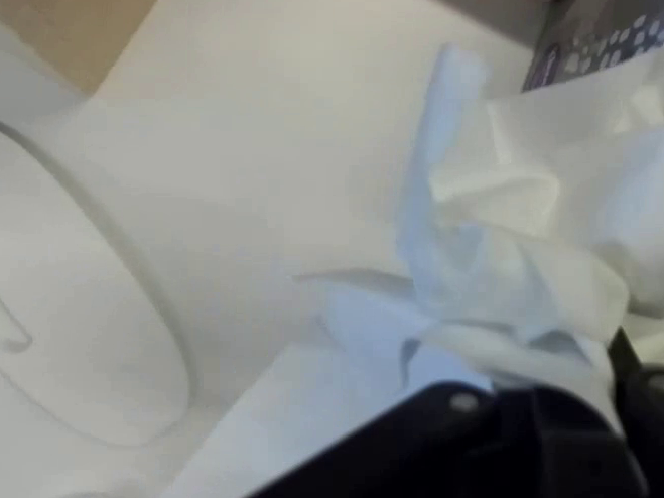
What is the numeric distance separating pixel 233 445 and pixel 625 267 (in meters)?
0.105

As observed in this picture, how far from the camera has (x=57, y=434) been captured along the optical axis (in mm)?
312

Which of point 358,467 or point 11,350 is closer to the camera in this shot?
point 358,467

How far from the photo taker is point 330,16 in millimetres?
322

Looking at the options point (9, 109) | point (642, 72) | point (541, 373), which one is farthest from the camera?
point (9, 109)

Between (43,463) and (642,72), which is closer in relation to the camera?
(642,72)

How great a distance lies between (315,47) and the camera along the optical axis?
12.64 inches

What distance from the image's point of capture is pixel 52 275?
1.014ft

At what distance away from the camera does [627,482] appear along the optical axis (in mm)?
89

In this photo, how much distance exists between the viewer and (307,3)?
320 millimetres

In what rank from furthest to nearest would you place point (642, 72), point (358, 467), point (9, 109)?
point (9, 109) → point (642, 72) → point (358, 467)

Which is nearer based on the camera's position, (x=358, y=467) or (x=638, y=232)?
(x=358, y=467)

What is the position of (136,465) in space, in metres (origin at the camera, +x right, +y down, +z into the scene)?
(-0.079, 0.089, 0.316)

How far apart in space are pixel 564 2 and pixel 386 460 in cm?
26.8

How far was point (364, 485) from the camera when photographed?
0.324ft

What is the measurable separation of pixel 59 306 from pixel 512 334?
22.2cm

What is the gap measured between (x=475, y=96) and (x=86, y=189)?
20.4 centimetres

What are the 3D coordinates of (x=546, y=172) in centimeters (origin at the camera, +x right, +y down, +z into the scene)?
(4.4, -1.6, 14.6)

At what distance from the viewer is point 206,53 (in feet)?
1.037

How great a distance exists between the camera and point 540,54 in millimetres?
322

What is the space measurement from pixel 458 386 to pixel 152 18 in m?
0.243

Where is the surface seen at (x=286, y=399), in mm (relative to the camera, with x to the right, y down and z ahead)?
(-11, 37, 182)

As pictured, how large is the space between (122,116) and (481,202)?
0.207 m
